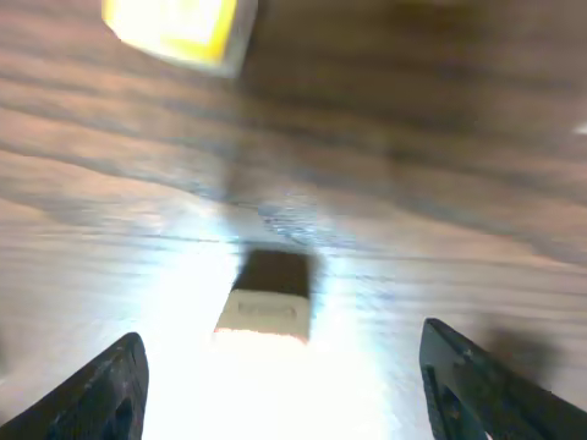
Check: the pale cube seen at [268, 300] nearer than 0.058 meters to camera?
a. Yes
b. No
b
Which is nearer in depth, the surface at [243, 36] or the surface at [118, 351]?
a. the surface at [243, 36]
b. the surface at [118, 351]
b
Estimate depth: the surface at [479, 139].
a. 0.752 meters
b. 0.236 meters
c. 0.421 meters
d. 0.132 meters
d
Distance of the surface at [251, 88] from the lens?
a. 0.130 meters
b. 0.269 meters
c. 0.555 meters
d. 0.063 meters
a
How far away does the surface at [43, 165] sit from the point where this was shot?
a. 0.442 meters
b. 0.790 meters
c. 0.248 meters
d. 0.139 meters
d
depth of the surface at [311, 37]
a. 0.493 meters
b. 0.126 meters
c. 0.249 meters
d. 0.974 meters
b
